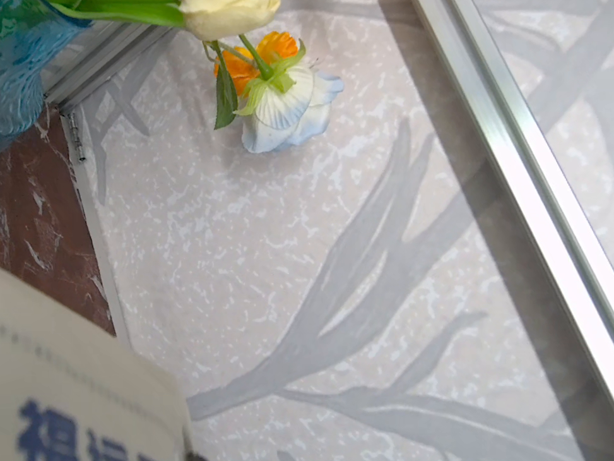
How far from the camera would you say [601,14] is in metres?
0.37

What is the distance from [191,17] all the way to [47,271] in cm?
29.4

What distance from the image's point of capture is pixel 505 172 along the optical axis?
13.75 inches

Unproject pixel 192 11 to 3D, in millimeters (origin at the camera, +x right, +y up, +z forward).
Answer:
(-51, 91, 183)

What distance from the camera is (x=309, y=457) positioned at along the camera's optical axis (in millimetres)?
416

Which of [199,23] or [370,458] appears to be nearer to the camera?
[199,23]

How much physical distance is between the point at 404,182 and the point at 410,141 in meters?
0.03

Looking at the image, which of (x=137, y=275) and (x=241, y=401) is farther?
(x=137, y=275)

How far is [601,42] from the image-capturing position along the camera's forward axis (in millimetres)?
374

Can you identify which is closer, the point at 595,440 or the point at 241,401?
the point at 595,440

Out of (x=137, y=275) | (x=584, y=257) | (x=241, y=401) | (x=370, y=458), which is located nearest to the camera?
(x=584, y=257)

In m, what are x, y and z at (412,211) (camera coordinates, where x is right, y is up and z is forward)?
(0.081, 0.015, 0.402)

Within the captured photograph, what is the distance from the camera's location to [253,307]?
43.3cm

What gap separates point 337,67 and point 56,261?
1.058 feet

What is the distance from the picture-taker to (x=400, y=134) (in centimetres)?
40.5

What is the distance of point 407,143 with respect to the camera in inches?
15.89

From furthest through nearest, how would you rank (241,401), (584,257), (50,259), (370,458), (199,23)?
1. (241,401)
2. (370,458)
3. (50,259)
4. (584,257)
5. (199,23)

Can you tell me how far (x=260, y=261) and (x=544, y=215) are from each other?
22.1 centimetres

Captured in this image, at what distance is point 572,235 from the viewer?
0.34 m

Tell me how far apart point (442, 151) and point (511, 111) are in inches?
2.33

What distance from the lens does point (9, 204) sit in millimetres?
344

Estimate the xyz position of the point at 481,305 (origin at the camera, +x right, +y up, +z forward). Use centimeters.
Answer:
(12.7, -5.5, 38.8)

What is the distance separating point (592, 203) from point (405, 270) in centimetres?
12.7
